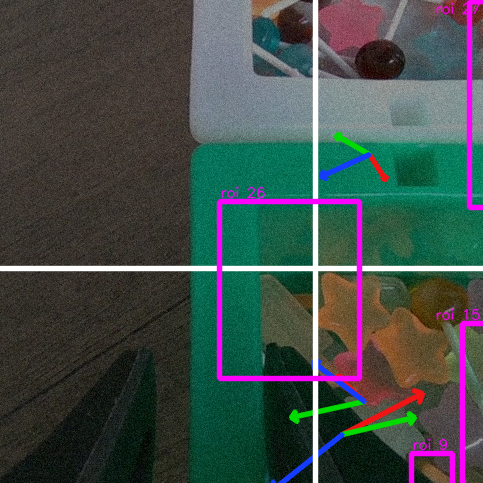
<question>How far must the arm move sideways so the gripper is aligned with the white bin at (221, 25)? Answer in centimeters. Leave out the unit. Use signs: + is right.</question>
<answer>0.2</answer>
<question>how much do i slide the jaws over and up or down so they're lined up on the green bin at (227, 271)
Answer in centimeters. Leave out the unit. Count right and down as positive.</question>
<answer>(0.3, -3.0)</answer>
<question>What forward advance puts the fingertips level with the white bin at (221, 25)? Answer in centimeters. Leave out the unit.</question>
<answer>2.1</answer>
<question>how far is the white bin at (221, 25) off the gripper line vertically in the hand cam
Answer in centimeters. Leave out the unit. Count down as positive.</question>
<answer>-6.4</answer>
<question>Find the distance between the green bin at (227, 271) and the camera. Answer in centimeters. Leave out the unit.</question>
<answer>7.5</answer>
